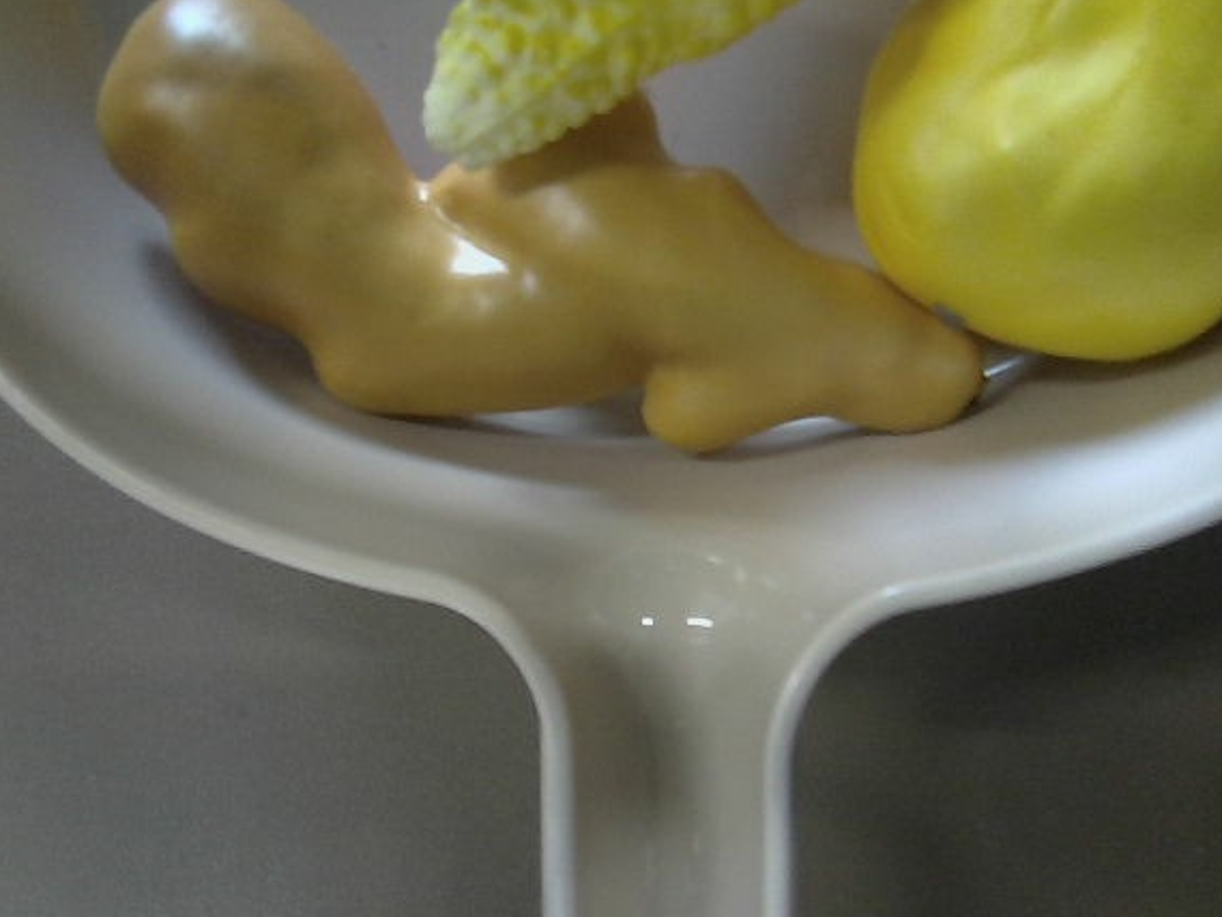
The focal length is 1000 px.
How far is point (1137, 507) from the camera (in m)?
0.12
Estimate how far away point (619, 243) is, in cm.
13.2
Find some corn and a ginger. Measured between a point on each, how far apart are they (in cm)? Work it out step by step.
Corn: pixel (531, 63), depth: about 12.3 cm
Ginger: pixel (570, 273), depth: about 13.4 cm
Offset across the image: about 2.4 cm
Depth offset = 13.4 - 12.3 = 1.1 cm
Distance = sqrt(offset across the image^2 + depth offset^2) = sqrt(2.4^2 + 1.1^2) = 2.6 cm
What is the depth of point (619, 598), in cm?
14.4
